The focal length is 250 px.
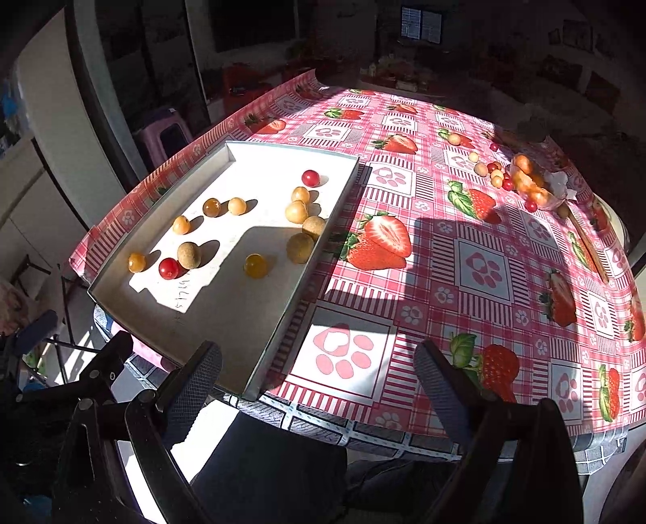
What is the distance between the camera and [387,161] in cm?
33.0

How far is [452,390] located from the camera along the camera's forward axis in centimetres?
6.9

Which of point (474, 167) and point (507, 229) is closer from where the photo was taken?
point (507, 229)

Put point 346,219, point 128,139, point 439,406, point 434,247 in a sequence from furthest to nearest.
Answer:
point 128,139 > point 346,219 > point 434,247 > point 439,406

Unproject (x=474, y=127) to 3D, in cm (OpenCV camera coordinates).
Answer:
(40.7, -38.1, 46.1)

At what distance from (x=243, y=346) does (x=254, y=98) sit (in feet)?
6.761

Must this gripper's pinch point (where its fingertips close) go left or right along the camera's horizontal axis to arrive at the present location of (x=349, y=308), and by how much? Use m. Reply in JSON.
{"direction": "right", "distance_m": 0.026}

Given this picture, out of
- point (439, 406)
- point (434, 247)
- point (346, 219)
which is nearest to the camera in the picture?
point (439, 406)

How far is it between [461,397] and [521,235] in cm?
30.9

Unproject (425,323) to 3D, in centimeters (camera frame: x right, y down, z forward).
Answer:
(9.1, 4.1, 19.2)

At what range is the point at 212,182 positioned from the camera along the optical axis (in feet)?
1.022

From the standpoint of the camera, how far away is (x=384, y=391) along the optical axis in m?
0.163

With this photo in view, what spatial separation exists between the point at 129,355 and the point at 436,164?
44.2 cm

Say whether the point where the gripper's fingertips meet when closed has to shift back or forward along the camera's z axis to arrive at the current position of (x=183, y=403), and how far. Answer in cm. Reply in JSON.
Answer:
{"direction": "back", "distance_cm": 6.0}

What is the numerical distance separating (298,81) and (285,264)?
0.580 m

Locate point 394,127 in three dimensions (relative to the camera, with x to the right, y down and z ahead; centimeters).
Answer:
(15.5, -29.5, 41.3)

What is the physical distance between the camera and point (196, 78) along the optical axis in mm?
1316

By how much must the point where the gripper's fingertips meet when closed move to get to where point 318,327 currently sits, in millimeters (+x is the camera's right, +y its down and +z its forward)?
(0, 5, 66)

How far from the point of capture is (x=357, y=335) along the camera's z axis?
190 mm

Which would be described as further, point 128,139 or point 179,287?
point 128,139

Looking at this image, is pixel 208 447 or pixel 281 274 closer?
pixel 281 274

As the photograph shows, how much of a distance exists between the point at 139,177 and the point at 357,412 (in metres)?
1.425

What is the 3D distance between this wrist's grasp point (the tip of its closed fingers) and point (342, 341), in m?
0.063

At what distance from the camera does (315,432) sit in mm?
148

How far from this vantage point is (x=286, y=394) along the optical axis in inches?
6.48

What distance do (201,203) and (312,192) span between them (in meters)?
0.143

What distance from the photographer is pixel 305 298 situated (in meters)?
0.210
